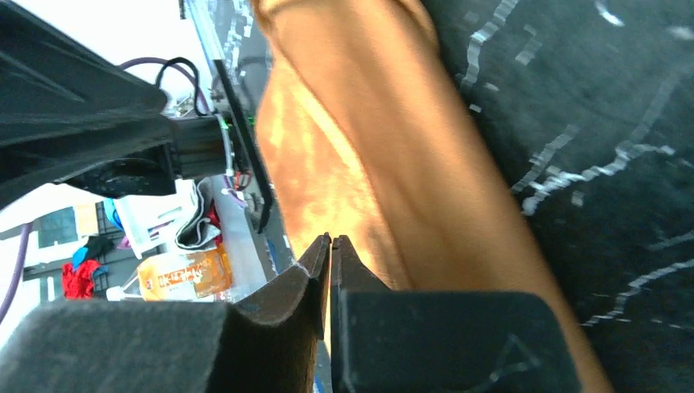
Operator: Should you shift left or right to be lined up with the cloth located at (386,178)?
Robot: Right
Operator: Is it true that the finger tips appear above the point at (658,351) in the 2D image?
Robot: Yes
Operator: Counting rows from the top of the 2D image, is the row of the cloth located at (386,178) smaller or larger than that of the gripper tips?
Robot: Smaller
